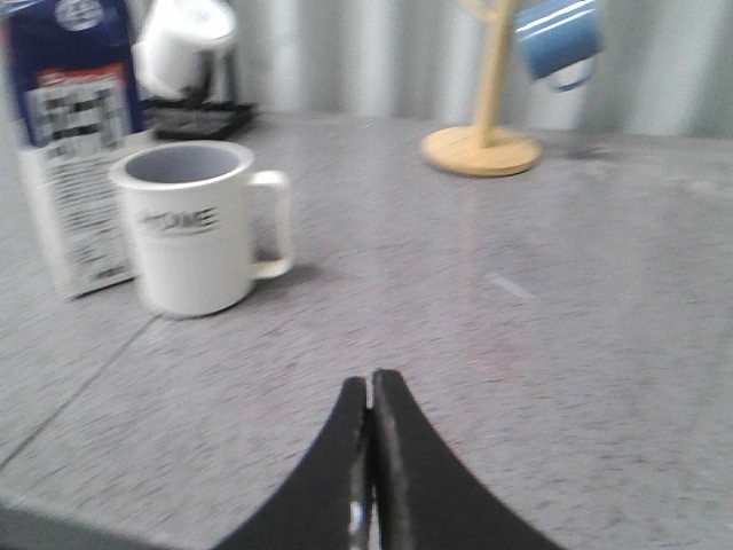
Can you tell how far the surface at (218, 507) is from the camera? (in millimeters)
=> Close to 259 millimeters.
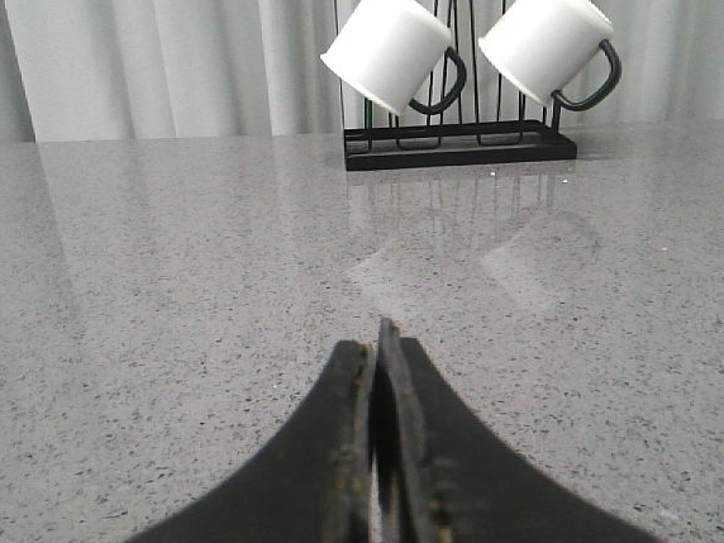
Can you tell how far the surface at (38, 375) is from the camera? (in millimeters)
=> Close to 299 millimeters.
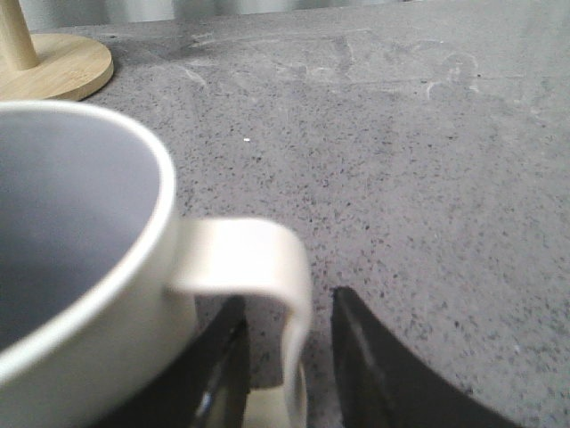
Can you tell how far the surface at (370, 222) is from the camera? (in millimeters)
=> Close to 217 millimeters.
